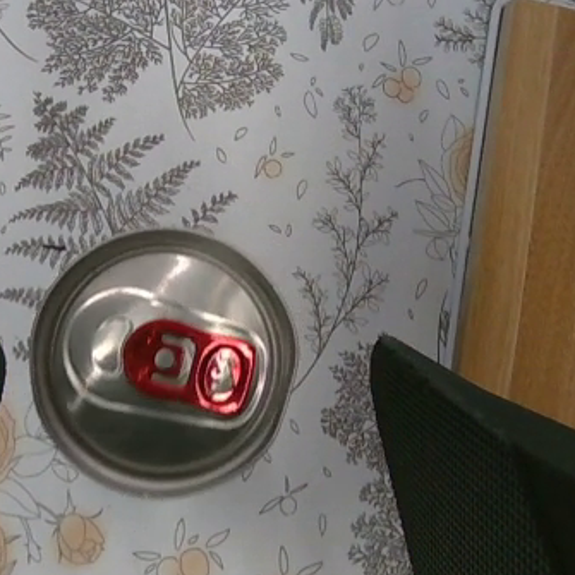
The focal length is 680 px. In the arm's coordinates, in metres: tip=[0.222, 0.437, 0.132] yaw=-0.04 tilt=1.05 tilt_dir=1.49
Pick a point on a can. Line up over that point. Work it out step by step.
Can: at (165, 342)
Where the gripper would land: (184, 351)
Offset right in the image: about -0.005 m
Offset up in the image: about 0.001 m
Image right, in the arm's axes = (cos(yaw), sin(yaw)) = (cos(-0.04), sin(-0.04)) = (0.999, -0.040)
Image up, in the arm's axes = (-sin(yaw), cos(yaw)) = (0.040, 0.999)
Move = offset right * image right + offset up * image up = -0.005 * (0.999, -0.040) + 0.001 * (0.040, 0.999) = (-0.005, 0.001) m
Goal = tip + move = (0.222, 0.437) + (-0.005, 0.001) = (0.217, 0.438) m
Length of the move = sqrt((-0.005)^2 + 0.001^2) = 0.005 m
Lined up already (within 0.02 m)? 0.005 < 0.02, so yes
